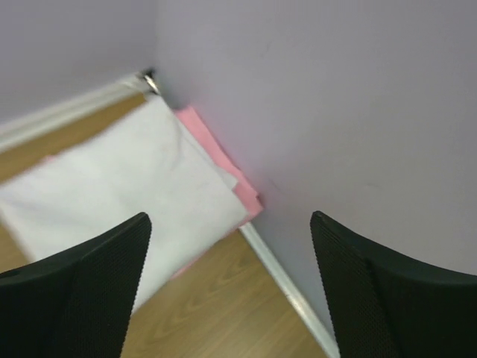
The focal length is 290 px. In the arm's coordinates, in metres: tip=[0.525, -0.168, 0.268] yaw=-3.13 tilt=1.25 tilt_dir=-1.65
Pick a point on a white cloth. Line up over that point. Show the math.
White cloth: pixel (144, 164)
Where the gripper would land: (183, 262)
Error right in the picture ~ -0.056 m
Error up in the picture ~ 0.114 m
Picture right, in the arm's axes = (cos(yaw), sin(yaw)) = (cos(-3.13), sin(-3.13)) = (-1.000, -0.012)
Picture up, in the arm's axes = (-sin(yaw), cos(yaw)) = (0.012, -1.000)
Move = error right * picture right + error up * picture up = -0.056 * (-1.000, -0.012) + 0.114 * (0.012, -1.000) = (0.057, -0.113) m
Goal = tip + move = (0.525, -0.168) + (0.057, -0.113) = (0.582, -0.281) m
Distance to move = sqrt(0.057**2 + (-0.113)**2) = 0.127 m
Lined up to begin with (within 0.02 m)? 0.127 >= 0.02, so no
